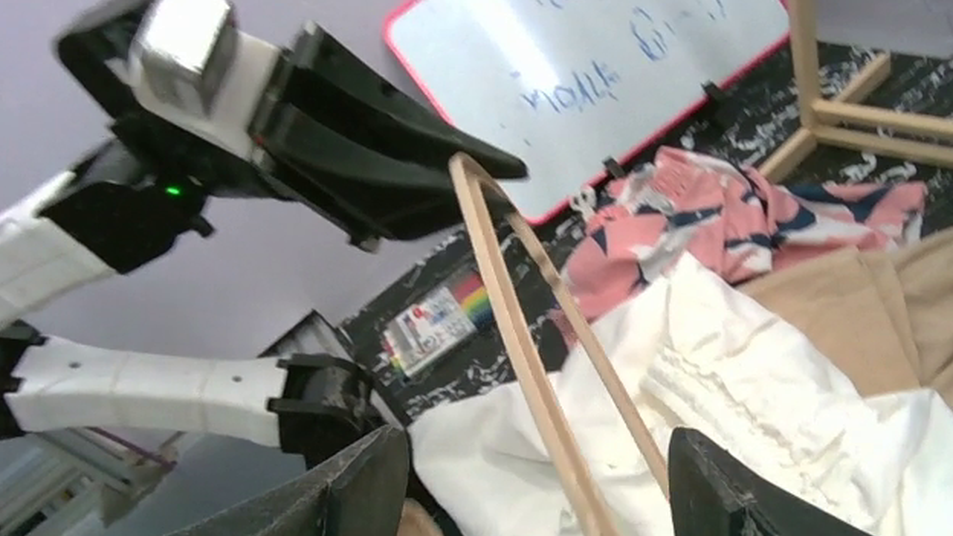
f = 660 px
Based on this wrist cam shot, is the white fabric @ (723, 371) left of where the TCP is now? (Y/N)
N

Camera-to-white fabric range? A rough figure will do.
48 cm

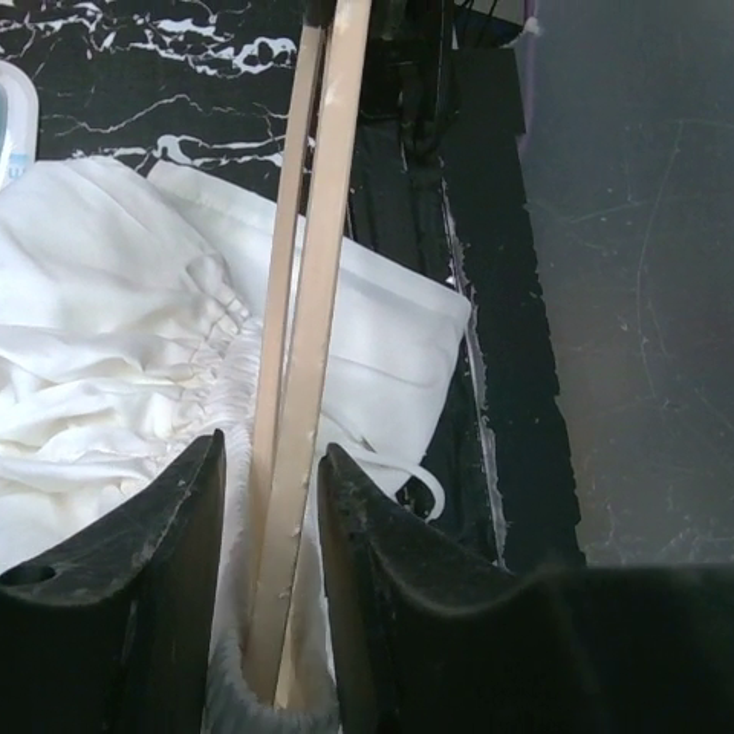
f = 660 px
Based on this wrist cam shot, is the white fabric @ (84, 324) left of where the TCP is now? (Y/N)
Y

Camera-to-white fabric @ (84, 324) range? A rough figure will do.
27 cm

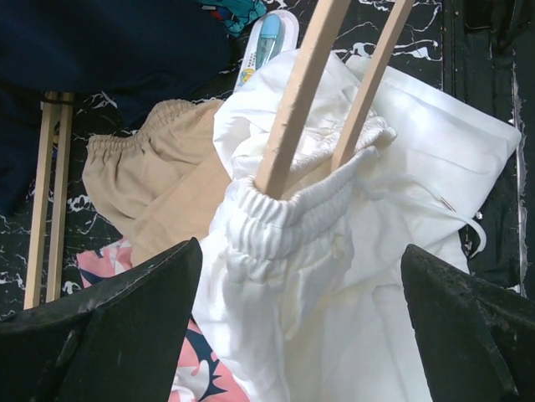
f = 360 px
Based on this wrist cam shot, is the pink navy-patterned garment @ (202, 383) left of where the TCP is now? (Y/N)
Y

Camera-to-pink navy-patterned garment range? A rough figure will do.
41 cm

